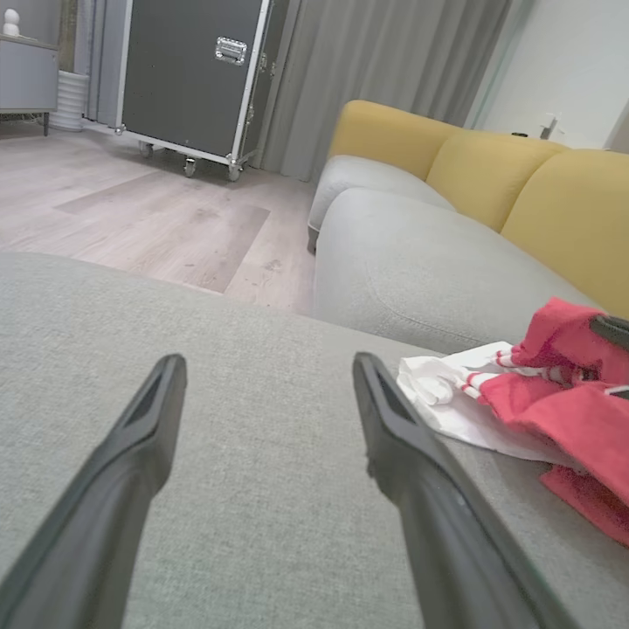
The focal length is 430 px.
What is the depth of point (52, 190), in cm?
168.1
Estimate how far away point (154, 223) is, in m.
1.657
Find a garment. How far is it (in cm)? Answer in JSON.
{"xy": [589, 419], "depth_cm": 22.8}
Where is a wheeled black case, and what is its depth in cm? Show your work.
Position in the image: (196, 79)
Endpoints: (123, 79), (254, 91)
Apparent size = √((254 - 123)² + (91 - 79)²) = 132 px
True size ≈ 70.0 cm
Distance = focal length · true size / apparent size = 430 · 70.0 / 132 = 228.0 cm
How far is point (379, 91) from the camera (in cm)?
310.9
